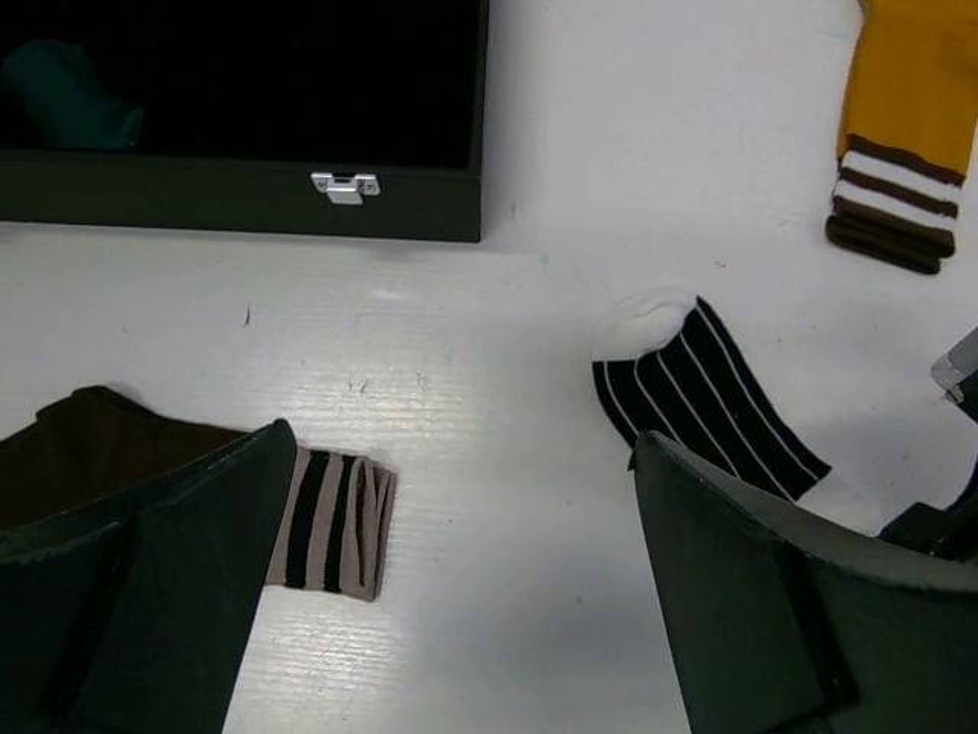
Query: Which of the teal sock at pixel 61,92 or the brown sock at pixel 329,543 could be slid left, as the camera sees it, without getting any closer to the other?
Result: The teal sock
Query: Suppose something hits the teal sock at pixel 61,92 on the side next to the brown sock at pixel 329,543. Does the teal sock at pixel 61,92 move right or left in the image?
Result: Left
